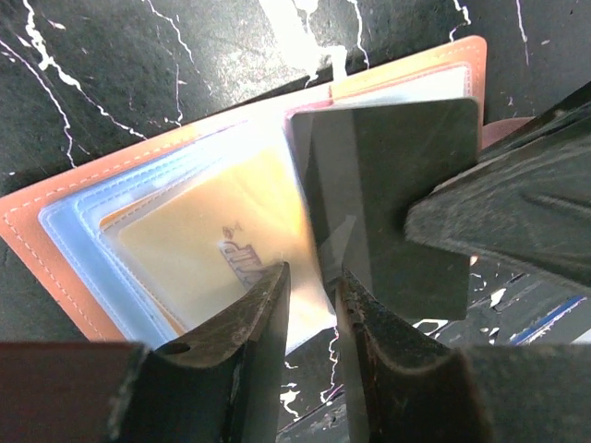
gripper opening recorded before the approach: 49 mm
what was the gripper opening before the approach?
the gripper opening was 49 mm before the approach.

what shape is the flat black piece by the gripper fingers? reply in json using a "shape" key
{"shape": "rectangle with rounded corners"}

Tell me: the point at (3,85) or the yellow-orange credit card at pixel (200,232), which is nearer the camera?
point at (3,85)

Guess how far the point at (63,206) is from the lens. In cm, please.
10.9

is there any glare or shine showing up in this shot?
yes, there's a bright reflection on the dark surface near the top and some shine on the cards.

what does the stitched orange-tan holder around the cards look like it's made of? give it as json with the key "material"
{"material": "leather or faux leather"}

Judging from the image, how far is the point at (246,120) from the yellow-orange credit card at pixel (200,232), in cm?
3.8

